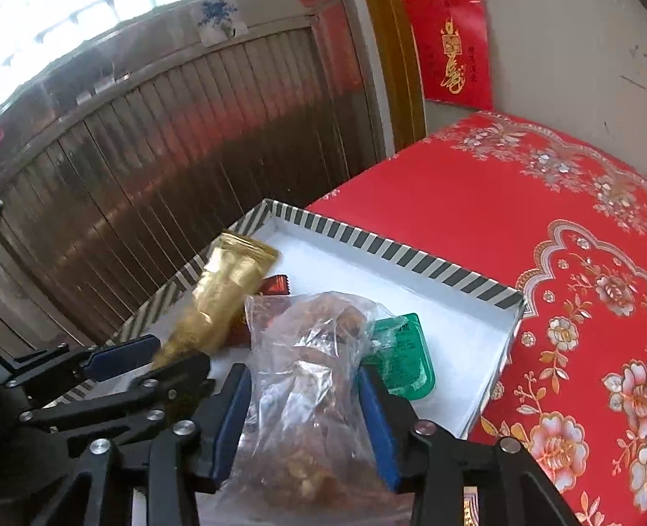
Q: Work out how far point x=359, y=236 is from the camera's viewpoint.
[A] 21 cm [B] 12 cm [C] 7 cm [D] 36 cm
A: A
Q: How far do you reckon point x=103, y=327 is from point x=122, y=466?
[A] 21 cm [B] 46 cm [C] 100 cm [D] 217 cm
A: B
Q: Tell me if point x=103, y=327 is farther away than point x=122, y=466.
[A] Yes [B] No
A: A
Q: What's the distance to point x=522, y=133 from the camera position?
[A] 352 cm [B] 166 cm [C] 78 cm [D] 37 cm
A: D
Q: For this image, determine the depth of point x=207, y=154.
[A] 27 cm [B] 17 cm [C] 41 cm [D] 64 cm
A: C
